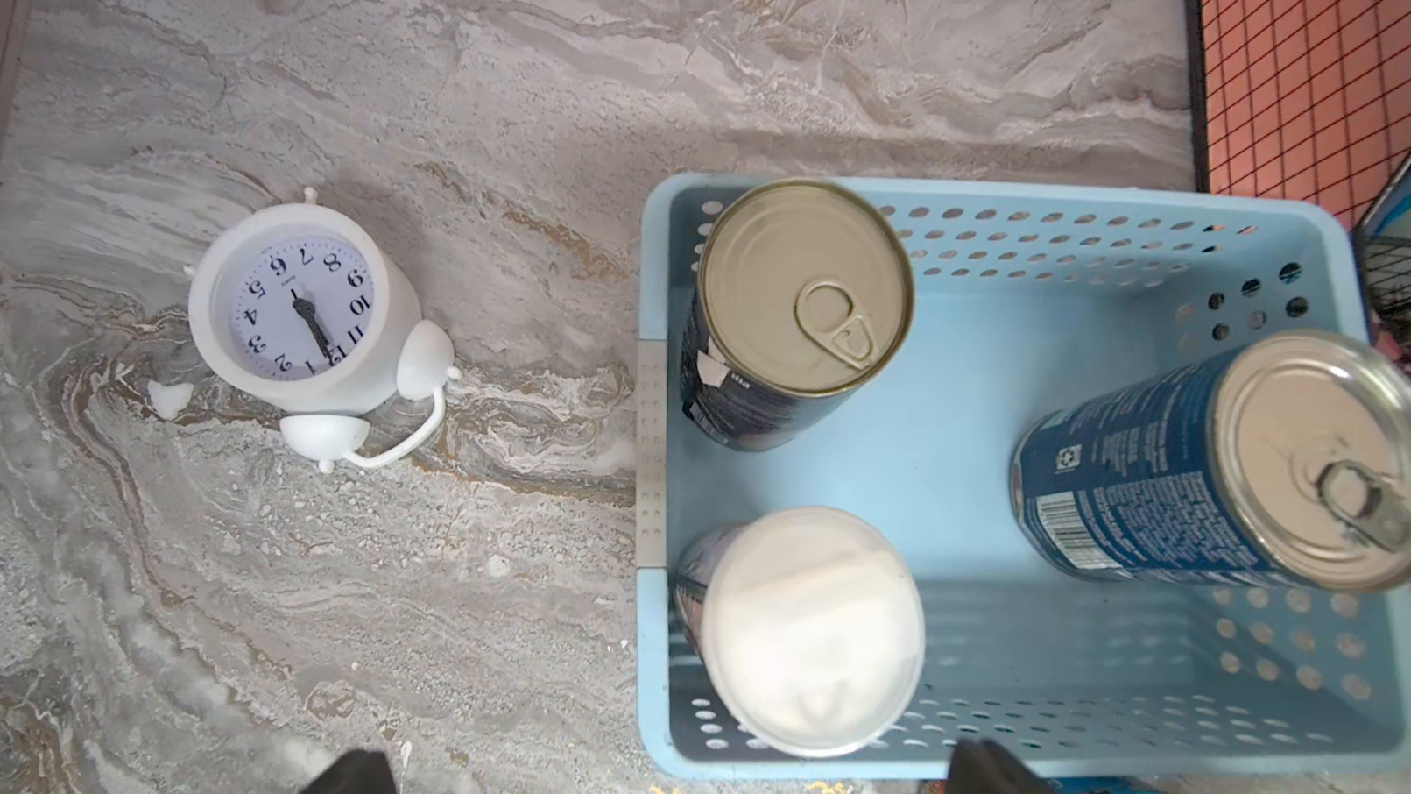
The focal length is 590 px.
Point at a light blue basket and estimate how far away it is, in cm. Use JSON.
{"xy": [1118, 676], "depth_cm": 29.1}
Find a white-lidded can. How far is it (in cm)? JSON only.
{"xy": [814, 632], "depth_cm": 16.8}
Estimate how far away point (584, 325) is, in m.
0.307
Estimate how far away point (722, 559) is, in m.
0.173
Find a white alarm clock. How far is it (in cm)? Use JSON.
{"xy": [300, 320], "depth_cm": 27.1}
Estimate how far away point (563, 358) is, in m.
0.303
